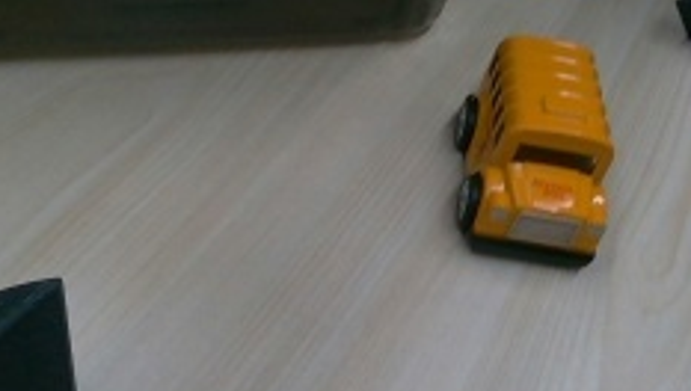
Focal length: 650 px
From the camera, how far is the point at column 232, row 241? I'd say 18.0 cm.
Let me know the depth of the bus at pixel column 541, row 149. 18.0 cm from the camera.
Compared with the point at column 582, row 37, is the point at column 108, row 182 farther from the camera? no
